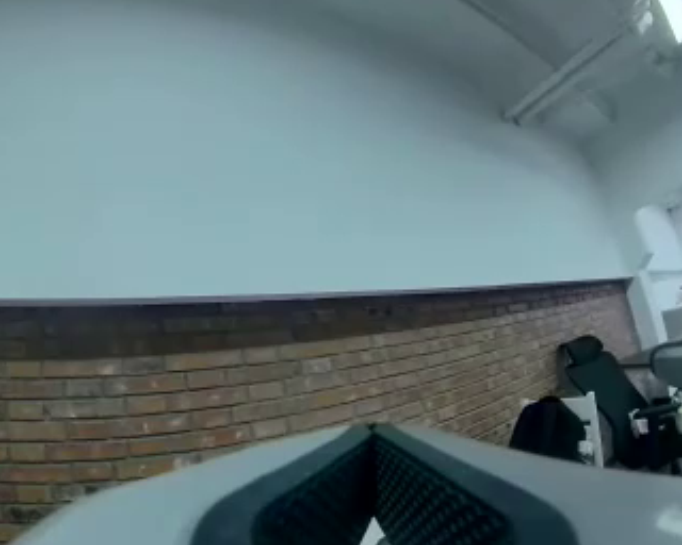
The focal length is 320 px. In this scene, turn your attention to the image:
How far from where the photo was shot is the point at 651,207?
8.651 ft

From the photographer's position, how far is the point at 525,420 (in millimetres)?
1167

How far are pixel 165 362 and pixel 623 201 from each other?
13.758ft

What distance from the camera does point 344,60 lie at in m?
1.48

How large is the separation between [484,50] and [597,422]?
241.3cm

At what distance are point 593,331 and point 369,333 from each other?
6.651ft

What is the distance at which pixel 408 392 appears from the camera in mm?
1195

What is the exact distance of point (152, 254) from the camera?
0.82m

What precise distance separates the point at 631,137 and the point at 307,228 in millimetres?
3851

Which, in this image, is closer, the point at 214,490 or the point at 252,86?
the point at 214,490

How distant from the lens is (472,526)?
0.06 metres

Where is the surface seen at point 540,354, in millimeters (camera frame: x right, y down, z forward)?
(1152, 480, 1644)

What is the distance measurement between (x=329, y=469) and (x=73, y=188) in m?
1.07

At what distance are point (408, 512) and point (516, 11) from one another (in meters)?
2.78

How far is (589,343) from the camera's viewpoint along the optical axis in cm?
165.5

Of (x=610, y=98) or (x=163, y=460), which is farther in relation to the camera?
(x=610, y=98)

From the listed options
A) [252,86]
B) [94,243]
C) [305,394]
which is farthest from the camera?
[252,86]

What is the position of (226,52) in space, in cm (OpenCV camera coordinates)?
(-48.6, -92.4, 116.4)

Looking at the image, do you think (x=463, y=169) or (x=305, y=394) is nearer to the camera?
(x=305, y=394)

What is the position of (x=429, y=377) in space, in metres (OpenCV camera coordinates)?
(0.363, 0.438, 1.262)

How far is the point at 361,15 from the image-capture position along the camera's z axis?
164.3cm

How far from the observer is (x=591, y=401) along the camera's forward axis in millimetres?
1083

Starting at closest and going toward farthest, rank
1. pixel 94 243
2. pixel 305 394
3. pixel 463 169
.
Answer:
pixel 94 243 < pixel 305 394 < pixel 463 169
